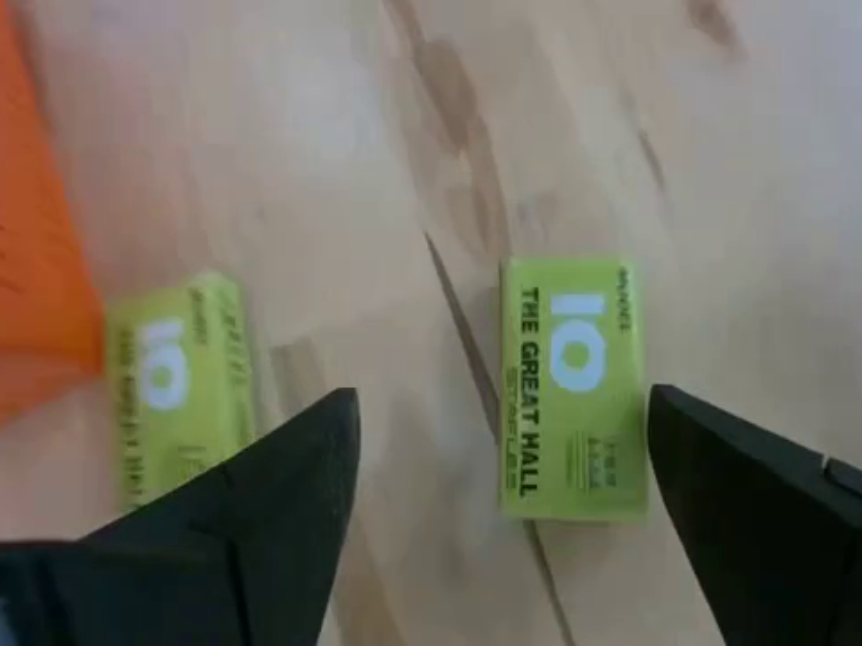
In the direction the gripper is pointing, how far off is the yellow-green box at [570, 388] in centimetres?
0.7 cm from the fingertips.
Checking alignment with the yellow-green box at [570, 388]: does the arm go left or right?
right
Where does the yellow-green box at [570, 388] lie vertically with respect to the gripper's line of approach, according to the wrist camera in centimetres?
Shift 0.3 cm up to line up.
